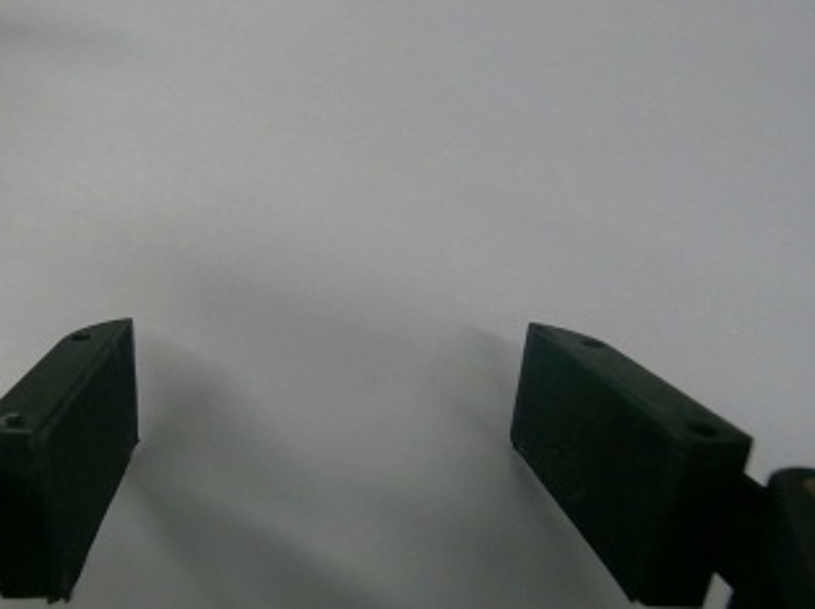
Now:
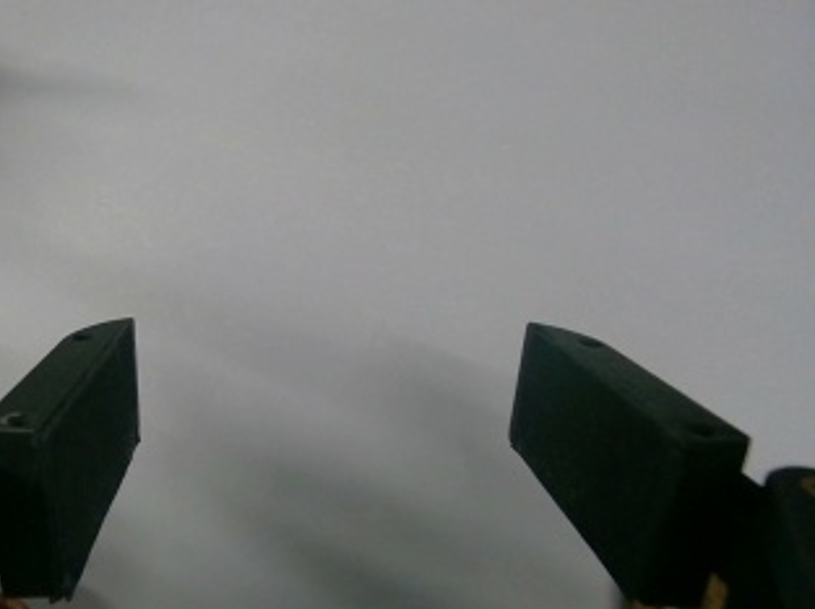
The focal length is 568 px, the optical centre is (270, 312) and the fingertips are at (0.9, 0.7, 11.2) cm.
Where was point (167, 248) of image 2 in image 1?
[160, 245]
